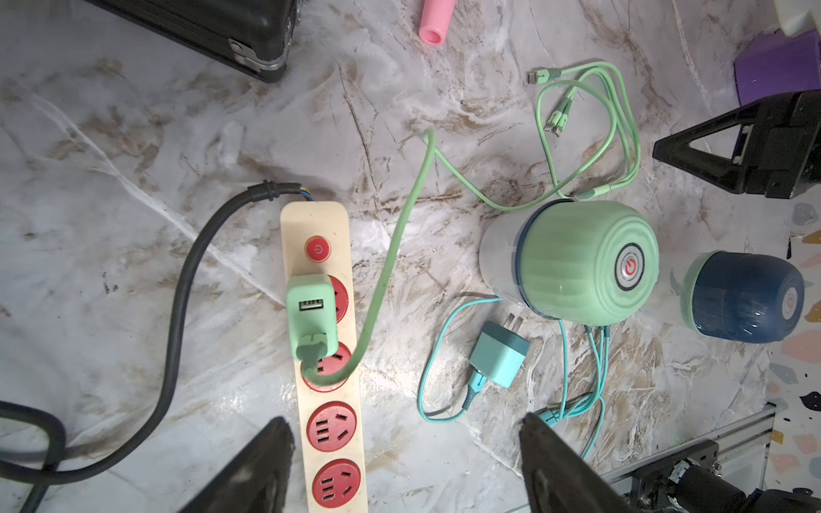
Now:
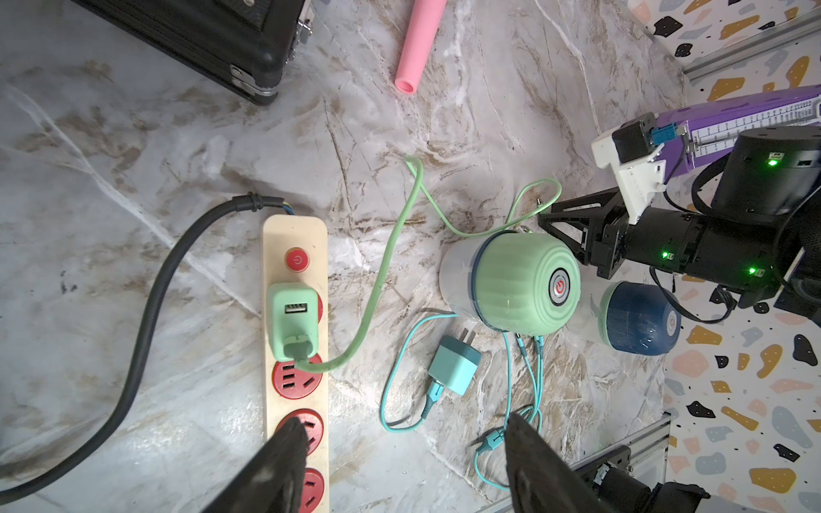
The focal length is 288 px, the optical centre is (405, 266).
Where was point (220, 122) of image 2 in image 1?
[231, 107]
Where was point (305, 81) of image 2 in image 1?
[317, 48]
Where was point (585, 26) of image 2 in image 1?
out of view
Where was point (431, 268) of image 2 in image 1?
[469, 247]
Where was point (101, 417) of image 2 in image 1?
[152, 406]
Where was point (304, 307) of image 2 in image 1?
[320, 303]
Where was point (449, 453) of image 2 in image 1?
[495, 444]
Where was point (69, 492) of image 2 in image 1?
[134, 470]
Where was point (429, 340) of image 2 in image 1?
[469, 327]
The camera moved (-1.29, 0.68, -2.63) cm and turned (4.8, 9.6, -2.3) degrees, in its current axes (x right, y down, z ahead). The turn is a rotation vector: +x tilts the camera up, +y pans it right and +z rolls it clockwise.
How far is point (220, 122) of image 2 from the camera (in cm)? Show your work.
In image 1: (231, 107)
Lens distortion: small, but non-square pixels can throw off triangulation
Estimated depth ≈ 21.2 cm
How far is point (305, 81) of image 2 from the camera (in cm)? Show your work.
In image 1: (317, 48)
Lens distortion: small, but non-square pixels can throw off triangulation
Estimated depth ≈ 24.1 cm
